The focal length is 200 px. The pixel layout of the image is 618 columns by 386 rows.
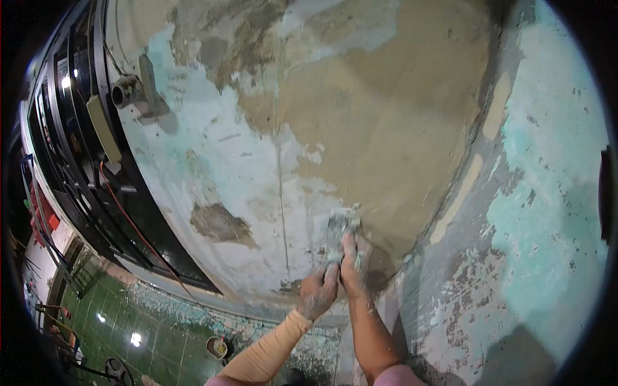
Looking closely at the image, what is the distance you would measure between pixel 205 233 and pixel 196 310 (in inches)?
52.60

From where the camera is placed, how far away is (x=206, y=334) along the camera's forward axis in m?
1.134

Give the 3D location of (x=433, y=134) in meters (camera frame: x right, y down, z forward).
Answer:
(0.194, -0.097, 0.260)

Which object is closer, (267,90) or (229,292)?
(267,90)

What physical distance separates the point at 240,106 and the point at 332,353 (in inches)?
62.68

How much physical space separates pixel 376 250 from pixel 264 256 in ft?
1.030

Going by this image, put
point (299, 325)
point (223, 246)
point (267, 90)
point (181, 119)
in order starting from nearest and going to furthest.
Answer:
point (267, 90)
point (181, 119)
point (299, 325)
point (223, 246)

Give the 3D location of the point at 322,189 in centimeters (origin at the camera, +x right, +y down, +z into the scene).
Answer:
(2.2, -1.0, 36.1)

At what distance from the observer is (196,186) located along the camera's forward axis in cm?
38.3

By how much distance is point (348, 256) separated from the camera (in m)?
0.370

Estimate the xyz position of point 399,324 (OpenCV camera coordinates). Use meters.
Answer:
(0.263, 0.384, 0.451)

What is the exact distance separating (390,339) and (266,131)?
1.616 feet

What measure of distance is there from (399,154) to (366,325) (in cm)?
34.0

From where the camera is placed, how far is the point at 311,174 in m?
0.340

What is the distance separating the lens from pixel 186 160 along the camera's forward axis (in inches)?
13.25

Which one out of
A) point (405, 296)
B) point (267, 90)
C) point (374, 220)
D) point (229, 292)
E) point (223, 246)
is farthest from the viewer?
point (229, 292)

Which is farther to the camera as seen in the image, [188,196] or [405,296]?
[405,296]

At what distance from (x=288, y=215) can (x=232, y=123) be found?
0.220 m

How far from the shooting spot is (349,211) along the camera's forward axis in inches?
15.44

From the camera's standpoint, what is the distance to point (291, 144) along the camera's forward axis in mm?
302

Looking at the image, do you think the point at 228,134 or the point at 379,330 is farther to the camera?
the point at 379,330

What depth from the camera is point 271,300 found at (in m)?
0.861

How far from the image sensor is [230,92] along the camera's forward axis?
0.246m
